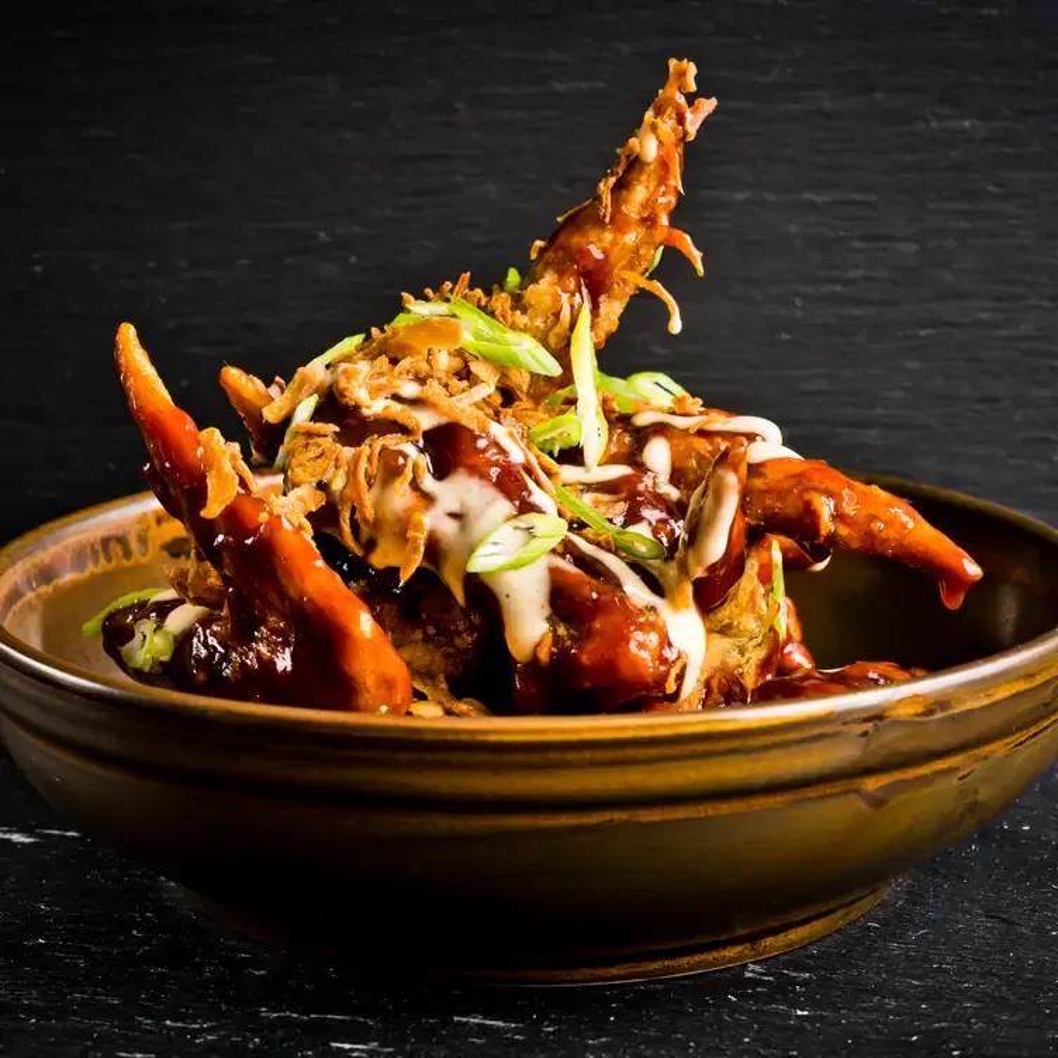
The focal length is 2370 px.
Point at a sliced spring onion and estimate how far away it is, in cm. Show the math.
Position in the image: (587, 390)
Edge pixels: (581, 306), (594, 469)
Size in the image = √((594 − 581)² + (469 − 306)²) = 164 px
Physical size ≈ 3.2 cm
Depth = focal length × physical size / size in the image = 2370 × 3.2 / 164 = 46.2 cm
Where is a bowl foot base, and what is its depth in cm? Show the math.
Position in the image: (563, 970)
Edge pixels: (186, 902), (884, 896)
Size in the image = √((884 − 186)² + (902 − 896)²) = 698 px
Physical size ≈ 12.9 cm
Depth = focal length × physical size / size in the image = 2370 × 12.9 / 698 = 43.8 cm
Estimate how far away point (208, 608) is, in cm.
45.9
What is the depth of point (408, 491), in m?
0.439
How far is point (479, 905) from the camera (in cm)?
40.3
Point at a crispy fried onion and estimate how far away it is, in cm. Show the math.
Position in the image: (222, 472)
Edge pixels: (215, 428), (225, 507)
Size in the image = √((225 − 215)² + (507 − 428)²) = 80 px
Physical size ≈ 1.4 cm
Depth = focal length × physical size / size in the image = 2370 × 1.4 / 80 = 41.5 cm
